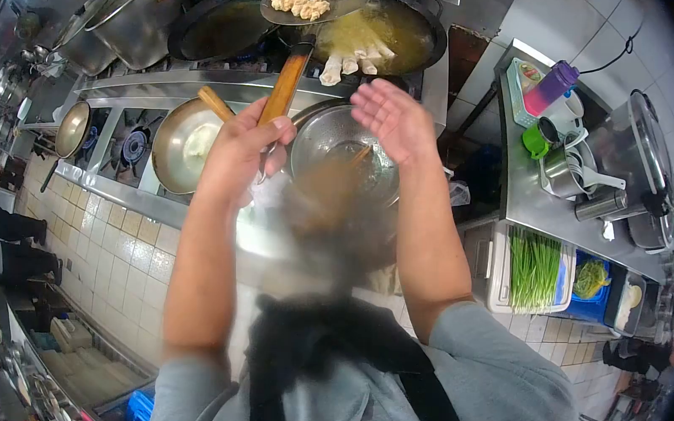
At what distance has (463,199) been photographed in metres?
0.784

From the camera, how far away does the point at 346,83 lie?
0.573 metres

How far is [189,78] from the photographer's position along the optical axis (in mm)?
647

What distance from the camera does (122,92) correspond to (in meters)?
0.694

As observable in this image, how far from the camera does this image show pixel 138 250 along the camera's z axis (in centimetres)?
138.5

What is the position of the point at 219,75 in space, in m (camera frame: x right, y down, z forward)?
(-0.344, -0.410, 0.641)

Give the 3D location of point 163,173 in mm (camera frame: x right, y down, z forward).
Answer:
(-481, -108, 603)

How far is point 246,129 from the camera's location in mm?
258

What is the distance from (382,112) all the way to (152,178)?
72.4 cm

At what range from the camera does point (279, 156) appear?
10.96 inches

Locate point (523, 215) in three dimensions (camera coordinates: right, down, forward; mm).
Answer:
(545, 11, 613)

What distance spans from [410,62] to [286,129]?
42.9cm

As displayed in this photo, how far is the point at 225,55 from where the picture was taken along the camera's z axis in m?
0.615

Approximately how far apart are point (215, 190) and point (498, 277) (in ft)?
2.930

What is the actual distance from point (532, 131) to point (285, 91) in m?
0.803

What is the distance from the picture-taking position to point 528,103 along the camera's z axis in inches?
25.20
